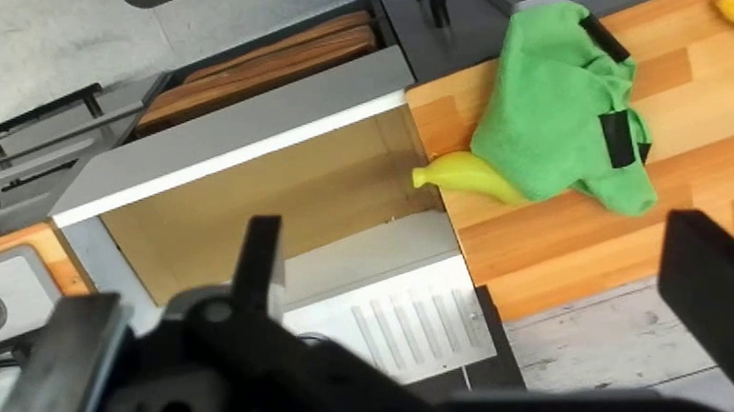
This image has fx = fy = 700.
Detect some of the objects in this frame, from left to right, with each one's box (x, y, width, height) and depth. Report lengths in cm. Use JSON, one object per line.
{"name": "yellow toy banana", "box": [412, 151, 115, 54], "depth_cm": 54.3}
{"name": "green cloth", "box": [471, 3, 186, 212], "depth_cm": 51.0}

